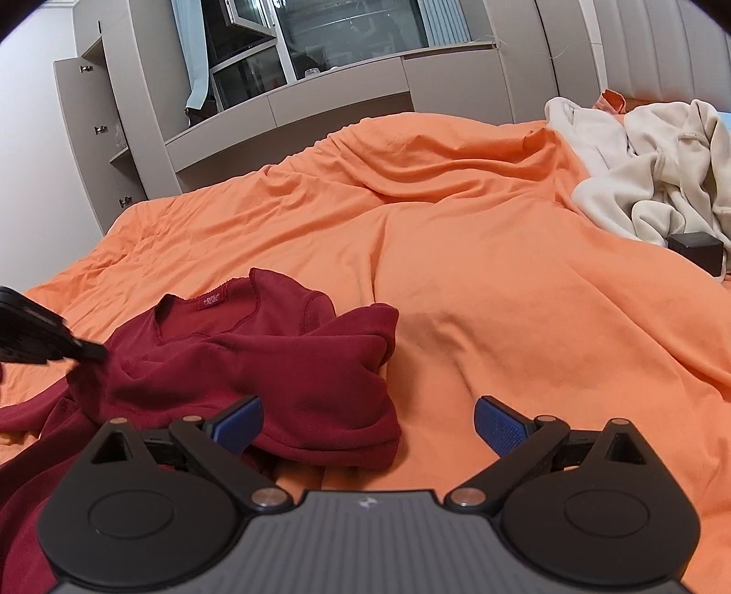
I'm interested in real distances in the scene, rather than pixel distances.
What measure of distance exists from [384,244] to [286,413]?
0.278 m

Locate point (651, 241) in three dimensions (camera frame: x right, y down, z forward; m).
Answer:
(0.282, -0.075, 0.246)

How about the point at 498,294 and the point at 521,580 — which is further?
the point at 498,294

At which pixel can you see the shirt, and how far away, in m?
(274,366), 0.185 m

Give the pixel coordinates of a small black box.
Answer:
[697,251]

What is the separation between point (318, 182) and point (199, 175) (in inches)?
58.54

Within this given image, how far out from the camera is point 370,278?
344 mm

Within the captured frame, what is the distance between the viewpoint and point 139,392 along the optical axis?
175 millimetres

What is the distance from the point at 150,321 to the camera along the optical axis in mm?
391

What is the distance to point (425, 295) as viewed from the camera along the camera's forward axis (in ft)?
0.859

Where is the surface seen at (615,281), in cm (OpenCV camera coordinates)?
(16.6, -2.4, 18.6)

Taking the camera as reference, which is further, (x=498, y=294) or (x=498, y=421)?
(x=498, y=294)

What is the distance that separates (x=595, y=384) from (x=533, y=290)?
0.075m

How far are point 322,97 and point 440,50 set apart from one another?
609 millimetres

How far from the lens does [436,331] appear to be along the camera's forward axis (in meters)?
0.237

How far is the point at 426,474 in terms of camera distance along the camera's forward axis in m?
0.166

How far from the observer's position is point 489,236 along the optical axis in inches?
11.88

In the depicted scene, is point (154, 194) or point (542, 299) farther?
point (154, 194)

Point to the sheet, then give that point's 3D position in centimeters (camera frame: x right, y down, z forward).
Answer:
(503, 274), at (9.5, -3.0, 22.9)

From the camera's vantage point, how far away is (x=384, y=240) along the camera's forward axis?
0.415 m
